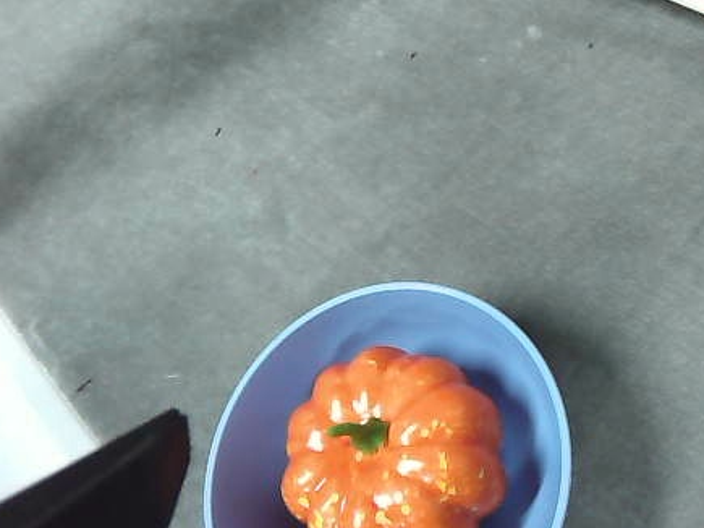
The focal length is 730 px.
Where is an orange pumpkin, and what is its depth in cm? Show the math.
Position in the image: (395, 475)
Endpoints: (302, 404), (479, 518)
Apparent span = sqrt((479 - 302)^2 + (518 - 404)^2) = 211 px
True span ≈ 7.7 cm
Depth = focal length * true span / apparent span = 730 * 7.7 / 211 = 26.6 cm
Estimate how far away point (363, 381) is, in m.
0.268
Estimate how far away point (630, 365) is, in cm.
30.0
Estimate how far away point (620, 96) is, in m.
0.359
